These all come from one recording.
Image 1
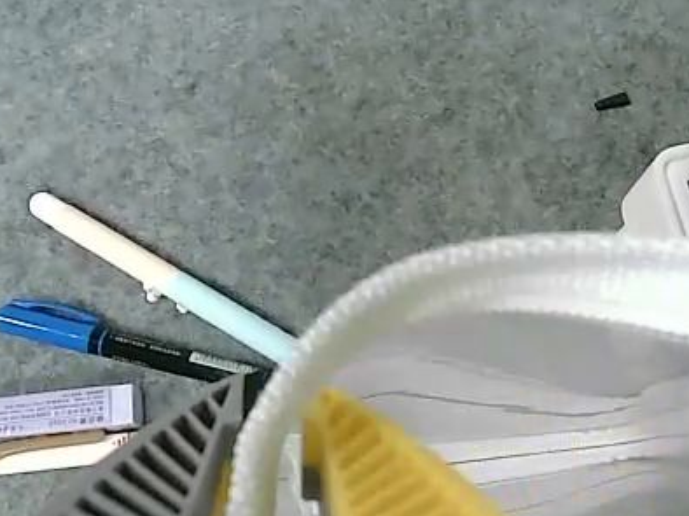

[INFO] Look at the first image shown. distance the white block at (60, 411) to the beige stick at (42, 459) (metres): 0.020
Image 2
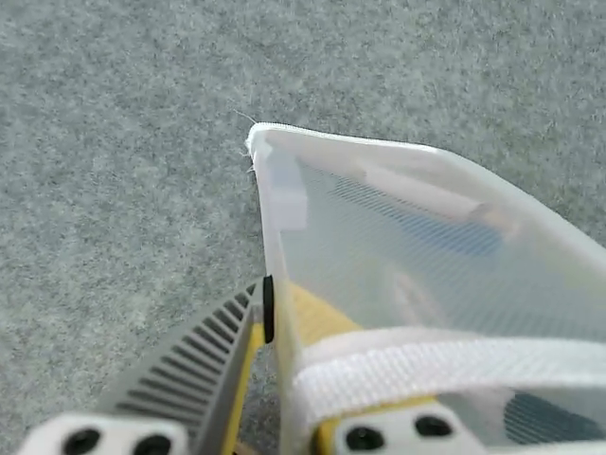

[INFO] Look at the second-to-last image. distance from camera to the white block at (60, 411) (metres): 0.280
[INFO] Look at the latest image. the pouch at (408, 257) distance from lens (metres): 0.187
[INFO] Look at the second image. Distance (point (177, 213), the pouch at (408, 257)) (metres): 0.144
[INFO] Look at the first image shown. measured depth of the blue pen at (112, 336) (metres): 0.294
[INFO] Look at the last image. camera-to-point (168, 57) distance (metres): 0.258
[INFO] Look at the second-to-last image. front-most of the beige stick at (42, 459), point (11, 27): beige stick at (42, 459)
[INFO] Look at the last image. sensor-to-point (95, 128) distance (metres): 0.253
